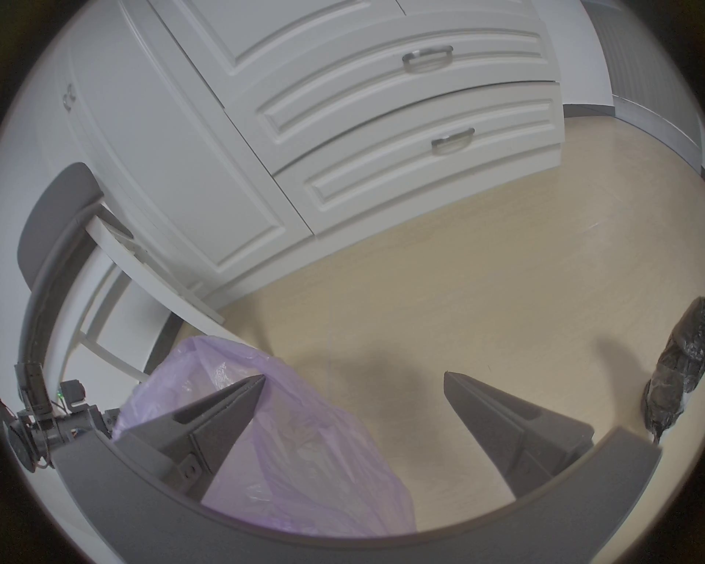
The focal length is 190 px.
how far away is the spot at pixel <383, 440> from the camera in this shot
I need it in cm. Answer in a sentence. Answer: Seen from the camera, the spot at pixel <383, 440> lies at a depth of 20.8 cm.
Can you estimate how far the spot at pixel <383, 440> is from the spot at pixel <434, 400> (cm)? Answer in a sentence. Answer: Measured in 3D, the distance from the spot at pixel <434, 400> to the spot at pixel <383, 440> is 8.7 cm.
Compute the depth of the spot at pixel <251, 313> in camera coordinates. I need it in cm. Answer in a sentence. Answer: The spot at pixel <251, 313> is at a depth of 55.3 cm.
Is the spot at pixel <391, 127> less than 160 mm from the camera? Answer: no
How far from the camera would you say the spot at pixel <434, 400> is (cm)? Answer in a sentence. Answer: The spot at pixel <434, 400> sits 21.3 cm from the camera.
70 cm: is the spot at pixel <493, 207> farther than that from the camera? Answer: no
